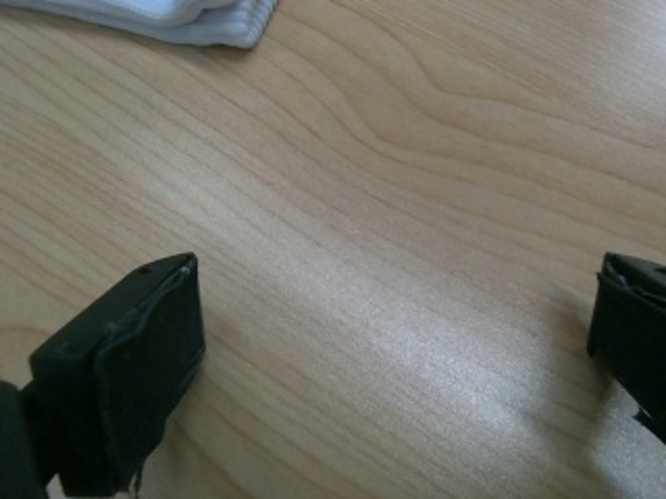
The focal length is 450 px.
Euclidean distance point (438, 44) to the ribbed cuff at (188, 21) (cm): 7.6
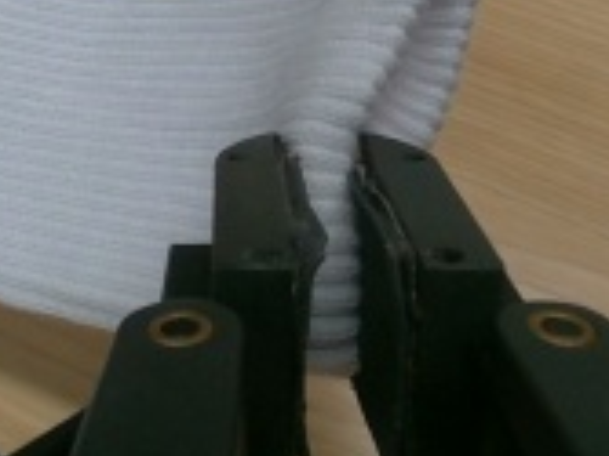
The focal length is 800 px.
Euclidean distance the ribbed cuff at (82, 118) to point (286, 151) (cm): 5.3
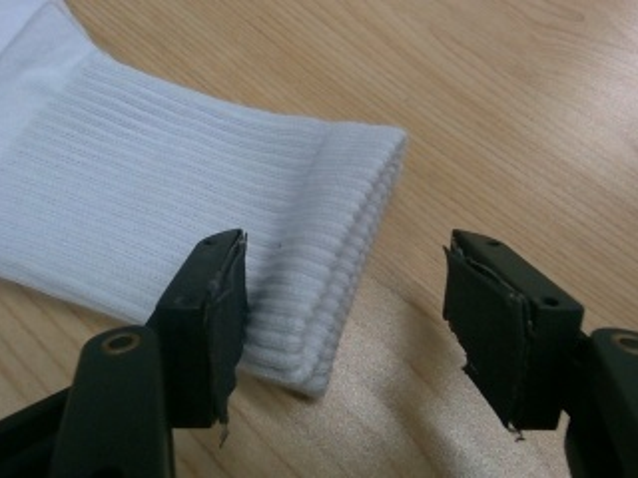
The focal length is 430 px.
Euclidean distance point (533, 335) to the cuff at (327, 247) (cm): 4.9
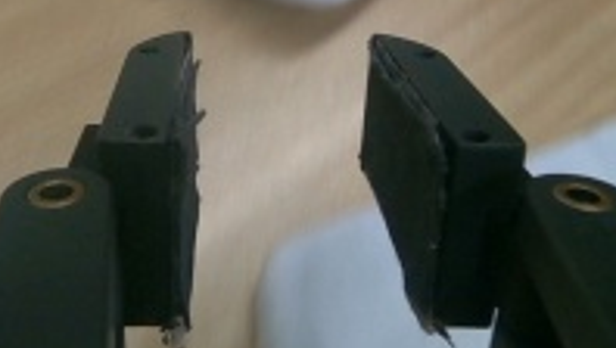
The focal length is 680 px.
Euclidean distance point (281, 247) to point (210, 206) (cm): 1.9
